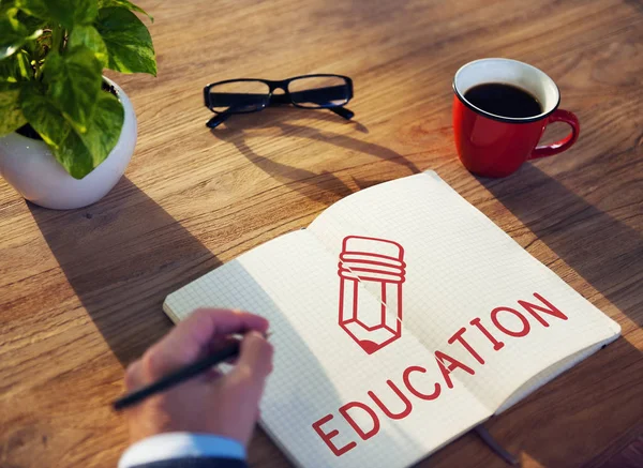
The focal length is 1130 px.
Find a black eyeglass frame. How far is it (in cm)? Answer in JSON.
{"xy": [279, 97], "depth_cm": 103.5}
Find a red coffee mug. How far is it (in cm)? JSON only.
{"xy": [506, 132], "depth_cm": 93.9}
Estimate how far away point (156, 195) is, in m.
0.95
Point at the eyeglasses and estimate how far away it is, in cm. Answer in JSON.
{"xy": [266, 95], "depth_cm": 103.1}
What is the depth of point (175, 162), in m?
0.98
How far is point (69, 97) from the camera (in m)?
0.81
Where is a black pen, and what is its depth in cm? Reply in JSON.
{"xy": [178, 376], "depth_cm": 72.6}
